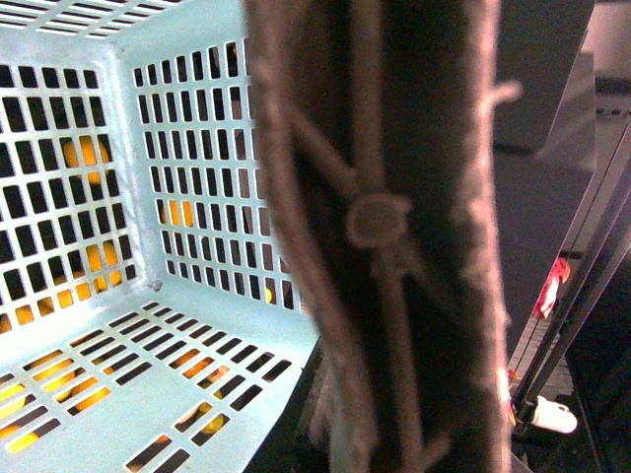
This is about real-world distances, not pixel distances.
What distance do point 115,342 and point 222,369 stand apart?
0.088m

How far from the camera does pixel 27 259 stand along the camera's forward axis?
0.859 feet

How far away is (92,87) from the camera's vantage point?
0.279 meters

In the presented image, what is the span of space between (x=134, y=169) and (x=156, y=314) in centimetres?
11.6

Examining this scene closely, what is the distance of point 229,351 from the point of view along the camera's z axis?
0.272 metres

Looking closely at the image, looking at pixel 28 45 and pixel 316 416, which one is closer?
pixel 316 416

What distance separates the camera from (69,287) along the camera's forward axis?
0.287 meters

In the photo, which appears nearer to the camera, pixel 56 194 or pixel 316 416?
pixel 316 416

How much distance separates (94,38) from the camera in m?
0.268

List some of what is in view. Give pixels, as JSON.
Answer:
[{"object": "tie", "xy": [378, 218]}]

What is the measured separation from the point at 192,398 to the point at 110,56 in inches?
9.51

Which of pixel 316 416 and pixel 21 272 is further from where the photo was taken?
pixel 21 272

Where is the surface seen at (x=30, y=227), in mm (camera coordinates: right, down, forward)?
(-190, -10, 261)

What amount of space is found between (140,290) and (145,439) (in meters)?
0.149

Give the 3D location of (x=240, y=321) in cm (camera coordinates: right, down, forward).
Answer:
(-5.6, 6.0, 29.6)

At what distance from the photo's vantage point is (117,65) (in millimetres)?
281

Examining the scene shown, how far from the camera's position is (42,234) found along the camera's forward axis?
27.1cm

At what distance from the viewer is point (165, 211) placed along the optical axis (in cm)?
31.9
